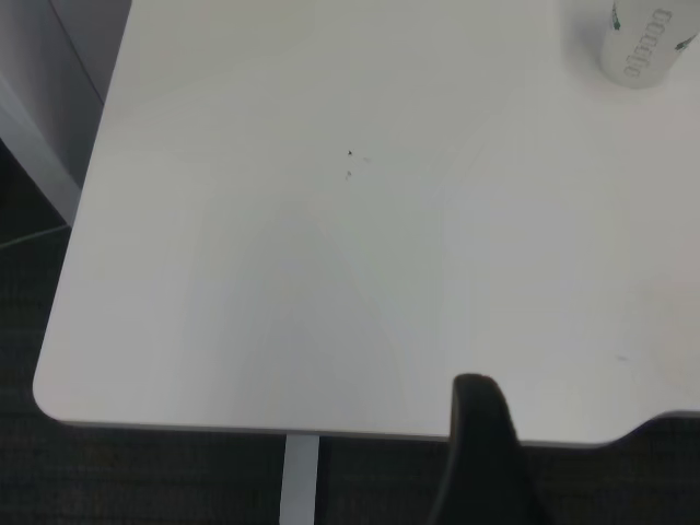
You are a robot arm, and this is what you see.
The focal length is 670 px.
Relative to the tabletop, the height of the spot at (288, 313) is 0.0 centimetres.
